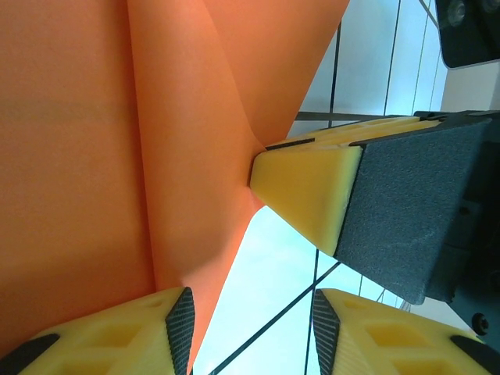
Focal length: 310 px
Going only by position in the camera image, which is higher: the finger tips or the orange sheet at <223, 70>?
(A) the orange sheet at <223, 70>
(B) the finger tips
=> A
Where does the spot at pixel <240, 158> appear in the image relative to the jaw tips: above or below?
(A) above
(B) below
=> A
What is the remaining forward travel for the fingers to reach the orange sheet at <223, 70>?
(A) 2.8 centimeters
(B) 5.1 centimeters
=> A
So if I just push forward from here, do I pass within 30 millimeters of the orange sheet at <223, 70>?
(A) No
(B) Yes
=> A
